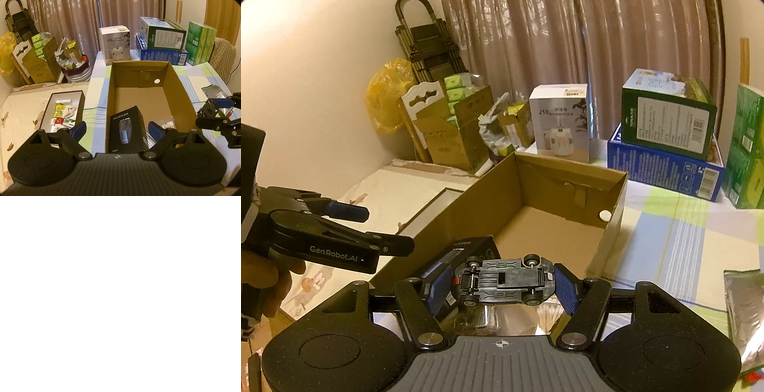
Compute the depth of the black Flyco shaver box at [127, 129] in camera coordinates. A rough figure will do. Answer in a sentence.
The depth is 24 centimeters.
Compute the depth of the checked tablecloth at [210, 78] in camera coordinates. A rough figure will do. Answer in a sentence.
The depth is 49 centimeters.
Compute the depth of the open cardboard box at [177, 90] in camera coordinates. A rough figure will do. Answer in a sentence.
The depth is 32 centimeters.
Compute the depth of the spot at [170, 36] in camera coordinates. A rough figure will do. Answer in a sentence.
The depth is 45 centimeters.
